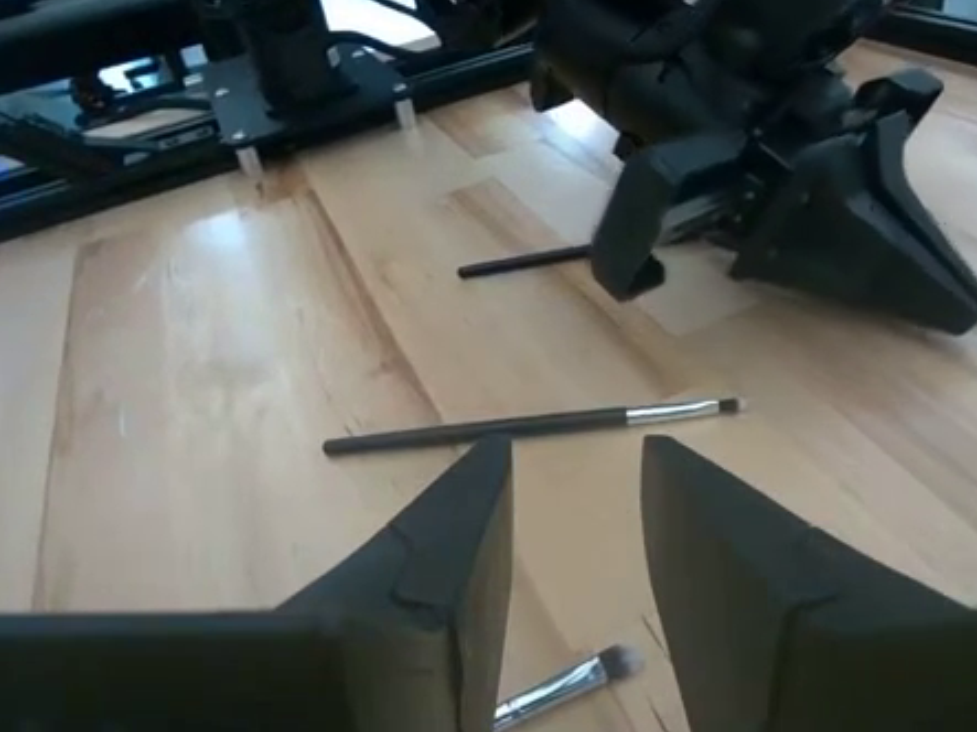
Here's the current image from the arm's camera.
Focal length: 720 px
Question: How far in front of the end effector tip, along its axis, is the silver ferrule at (667, 413)? Roughly is fine.
Answer: 12 centimeters.

Question: Determine the left-right offset of the silver ferrule at (667, 413) from the fingertips. Roughly is fine.
Answer: Right by 4 centimeters.

